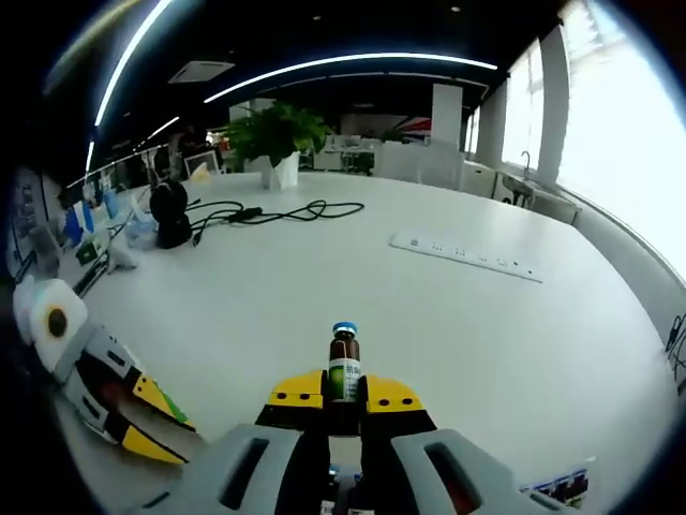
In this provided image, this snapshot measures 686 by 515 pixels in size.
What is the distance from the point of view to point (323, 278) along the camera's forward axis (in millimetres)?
303

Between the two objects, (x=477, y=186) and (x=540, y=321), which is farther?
(x=477, y=186)

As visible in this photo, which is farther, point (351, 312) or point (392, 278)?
point (392, 278)

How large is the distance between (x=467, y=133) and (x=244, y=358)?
6166mm

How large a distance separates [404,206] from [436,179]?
654 mm

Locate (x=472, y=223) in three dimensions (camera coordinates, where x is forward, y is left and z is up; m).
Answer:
(0.504, -0.301, 0.097)

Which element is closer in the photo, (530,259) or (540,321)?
(540,321)

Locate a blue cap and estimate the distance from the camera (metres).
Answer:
(344, 327), 0.124 metres

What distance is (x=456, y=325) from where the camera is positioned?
22.8cm

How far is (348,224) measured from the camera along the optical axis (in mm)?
464

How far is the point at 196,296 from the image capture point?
10.06 inches

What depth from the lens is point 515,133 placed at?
7.643ft

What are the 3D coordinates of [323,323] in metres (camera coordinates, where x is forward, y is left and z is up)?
(0.233, 0.031, -0.065)

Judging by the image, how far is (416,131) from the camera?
4.673m

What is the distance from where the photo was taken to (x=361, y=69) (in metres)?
3.575

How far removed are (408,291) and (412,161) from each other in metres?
1.046

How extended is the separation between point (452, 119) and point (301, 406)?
18.472ft

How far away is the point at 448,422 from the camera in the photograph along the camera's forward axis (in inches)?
5.30
